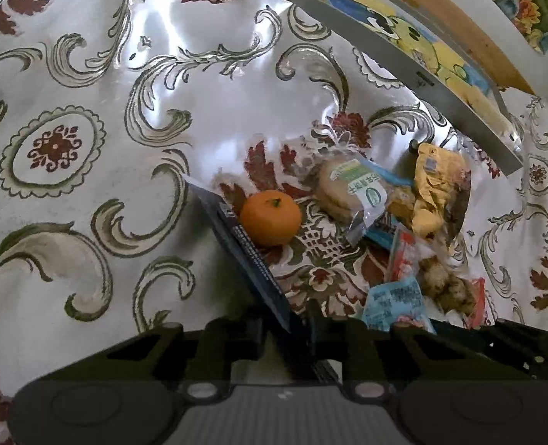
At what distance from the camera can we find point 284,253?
0.184 metres

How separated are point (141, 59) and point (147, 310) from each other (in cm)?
18.0

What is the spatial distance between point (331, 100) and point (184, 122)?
128 mm

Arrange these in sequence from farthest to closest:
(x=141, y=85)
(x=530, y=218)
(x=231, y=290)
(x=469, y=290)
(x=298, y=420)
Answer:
(x=530, y=218) → (x=469, y=290) → (x=141, y=85) → (x=231, y=290) → (x=298, y=420)

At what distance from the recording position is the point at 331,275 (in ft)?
0.612

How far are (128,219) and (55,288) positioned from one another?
5.8 centimetres

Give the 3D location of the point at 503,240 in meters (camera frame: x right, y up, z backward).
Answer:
(0.304, -0.020, -0.288)

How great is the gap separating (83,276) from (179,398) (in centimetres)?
9.4

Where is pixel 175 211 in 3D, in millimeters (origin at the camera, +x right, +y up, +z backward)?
(-57, 7, -159)

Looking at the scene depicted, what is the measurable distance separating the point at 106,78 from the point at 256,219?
0.156 metres

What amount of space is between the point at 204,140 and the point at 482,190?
30.1 centimetres

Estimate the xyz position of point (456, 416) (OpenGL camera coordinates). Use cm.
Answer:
(3.9, -4.1, -4.1)

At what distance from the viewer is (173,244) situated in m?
0.152

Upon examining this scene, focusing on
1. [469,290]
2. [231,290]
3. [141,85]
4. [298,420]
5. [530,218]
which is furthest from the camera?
[530,218]

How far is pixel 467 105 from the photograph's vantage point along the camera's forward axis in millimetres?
251

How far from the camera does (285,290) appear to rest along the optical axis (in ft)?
0.563

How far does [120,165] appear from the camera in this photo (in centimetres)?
15.7

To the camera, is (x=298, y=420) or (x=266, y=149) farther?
(x=266, y=149)

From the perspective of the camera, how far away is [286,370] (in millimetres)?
130

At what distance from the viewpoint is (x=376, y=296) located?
17.5 cm

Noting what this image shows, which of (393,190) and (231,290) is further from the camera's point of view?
(393,190)

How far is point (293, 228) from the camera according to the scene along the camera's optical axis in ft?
0.592

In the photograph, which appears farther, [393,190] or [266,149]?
[393,190]
